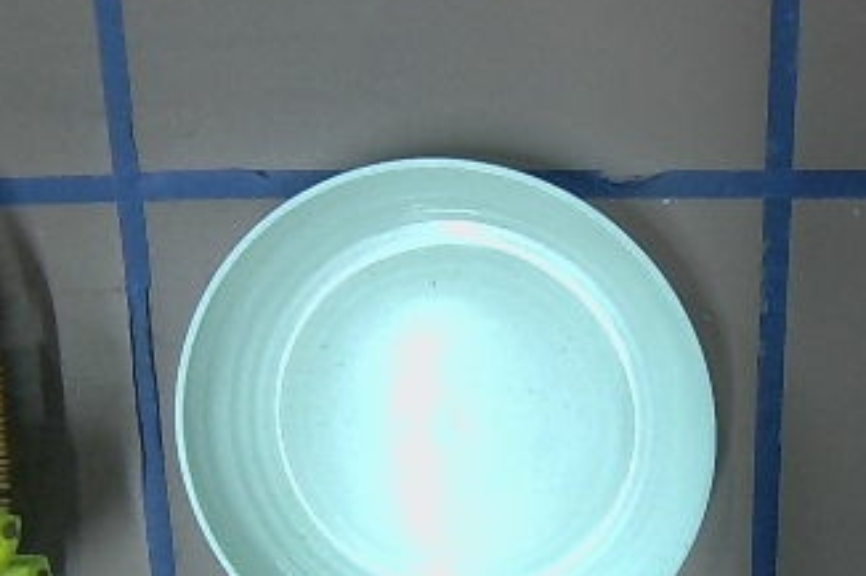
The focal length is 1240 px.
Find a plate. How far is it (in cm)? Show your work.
Pixel: (447, 412)
Edge pixels: (176, 424), (713, 424)
Apparent span = 713 − 176 = 537 px
Physical span ≈ 19.6 cm
Depth = focal length × physical span ÷ apparent span = 1240 × 19.6 ÷ 537 = 45.3 cm
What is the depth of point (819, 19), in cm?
43.2
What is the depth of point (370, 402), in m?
0.468
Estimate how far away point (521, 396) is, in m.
0.465
